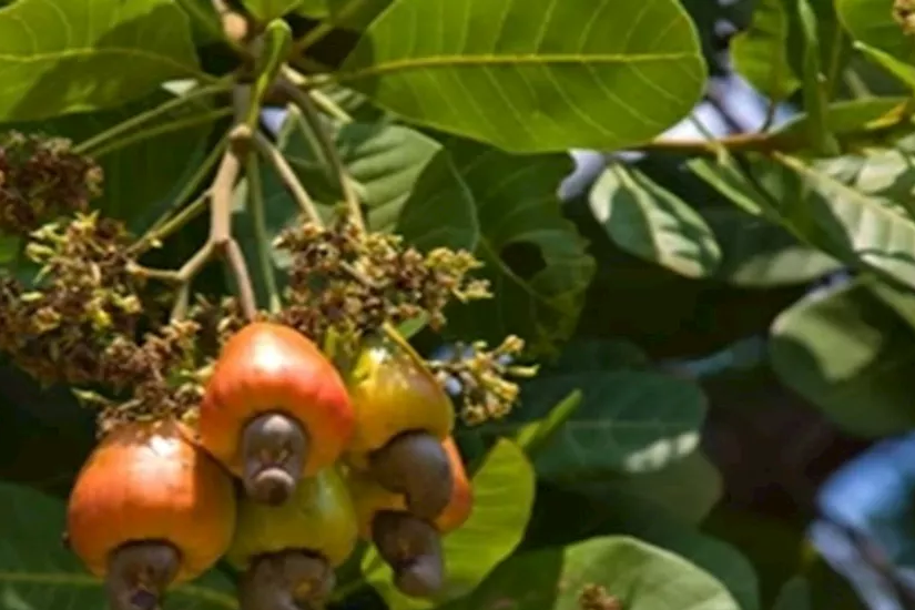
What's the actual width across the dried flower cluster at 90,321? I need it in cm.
I'd estimate 8.9 cm.
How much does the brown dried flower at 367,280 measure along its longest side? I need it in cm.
Approximately 7.5 cm.
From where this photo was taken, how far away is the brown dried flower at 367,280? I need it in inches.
The camera is 57.8 in from the brown dried flower at 367,280.
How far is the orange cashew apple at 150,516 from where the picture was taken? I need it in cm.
Estimated at 142.0 cm.
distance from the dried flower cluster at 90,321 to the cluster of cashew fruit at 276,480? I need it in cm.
Best guess: 11.3 cm.
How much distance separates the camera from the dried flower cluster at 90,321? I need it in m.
Roughly 1.472 m from the viewpoint.
